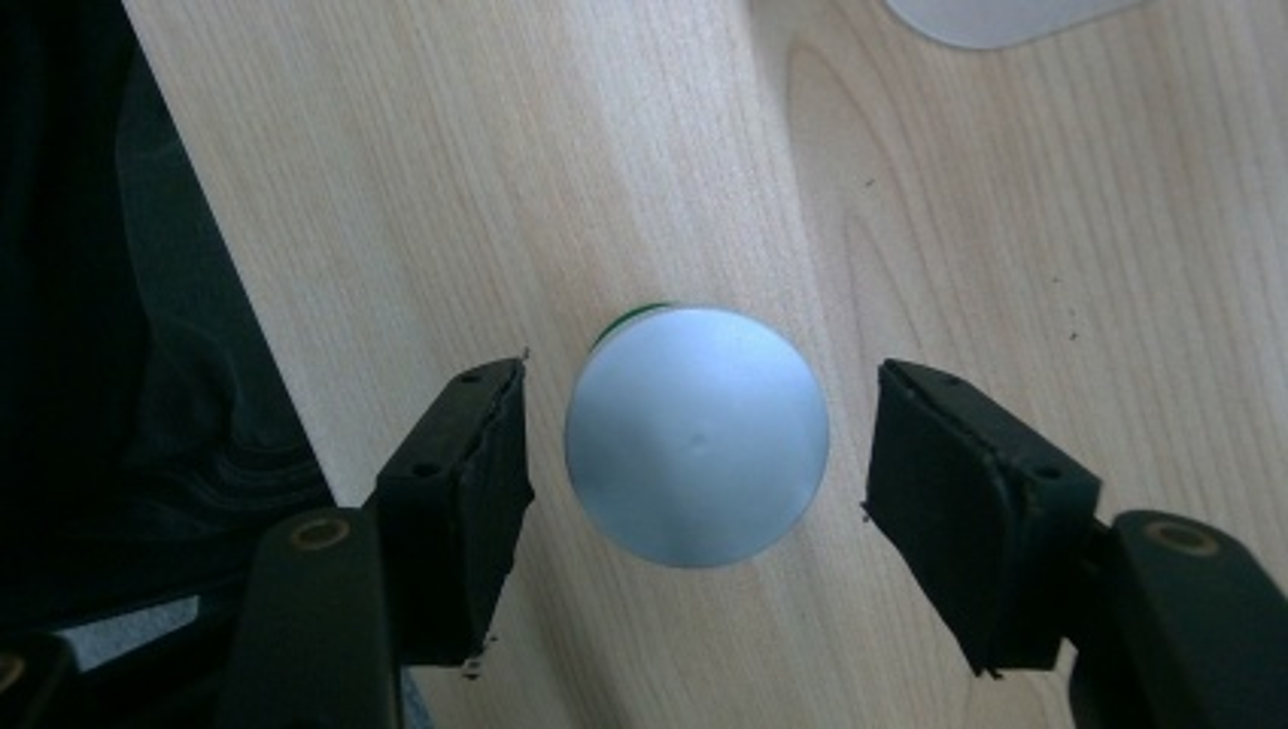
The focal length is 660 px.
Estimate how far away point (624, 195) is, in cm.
14.6
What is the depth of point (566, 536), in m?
0.154
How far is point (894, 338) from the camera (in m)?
0.152
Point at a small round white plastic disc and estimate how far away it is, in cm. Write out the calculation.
Location: (694, 429)
Edge pixels: (566, 437), (827, 437)
Size in the image = 827 - 566 = 261 px
Real size ~ 3.9 cm
Depth = focal length * real size / size in the image = 660 * 3.9 / 261 = 9.9 cm
